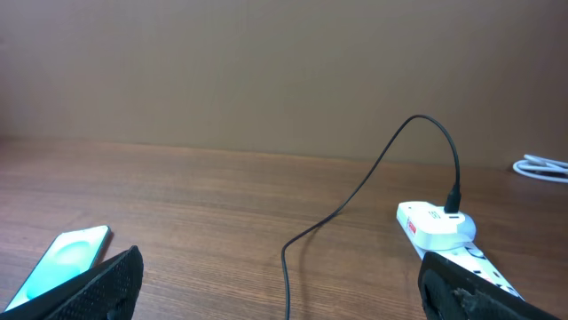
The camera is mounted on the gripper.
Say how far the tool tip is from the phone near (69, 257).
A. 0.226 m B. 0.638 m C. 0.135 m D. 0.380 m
D. 0.380 m
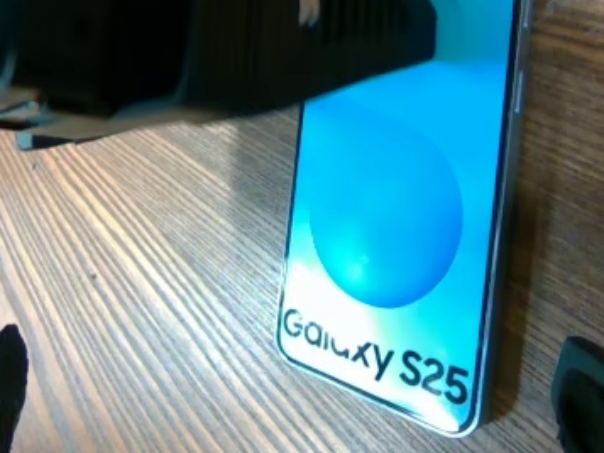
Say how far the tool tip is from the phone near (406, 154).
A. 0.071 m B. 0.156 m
A. 0.071 m
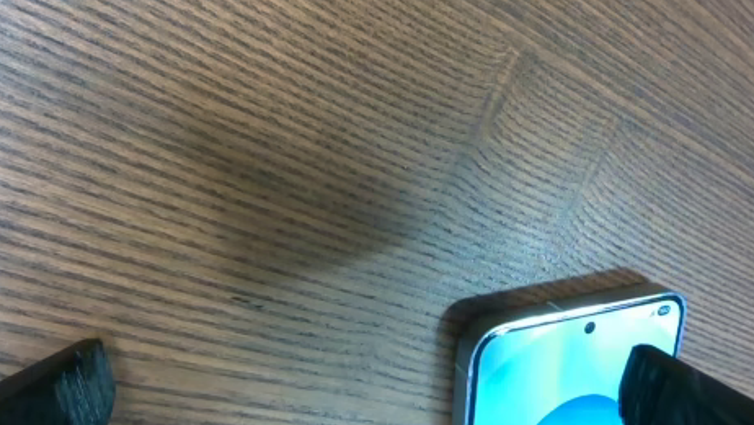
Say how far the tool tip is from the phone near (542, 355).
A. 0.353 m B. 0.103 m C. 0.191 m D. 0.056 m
D. 0.056 m
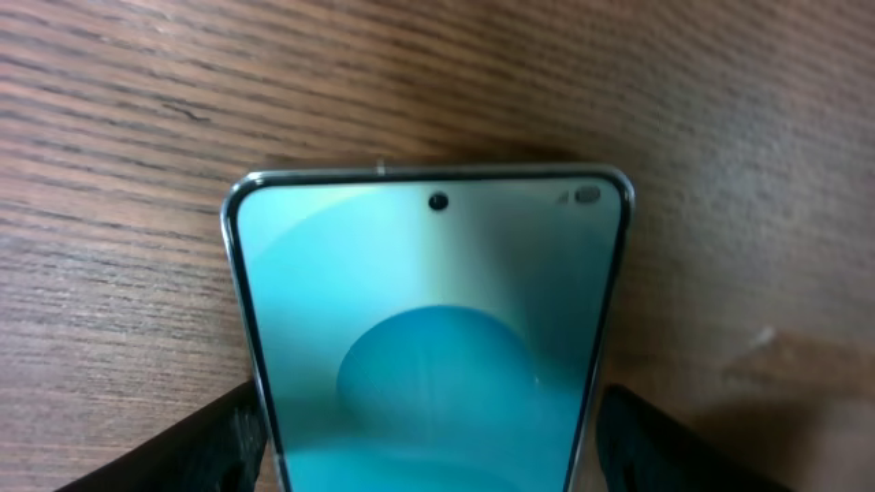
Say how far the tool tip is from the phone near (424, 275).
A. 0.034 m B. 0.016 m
A. 0.034 m
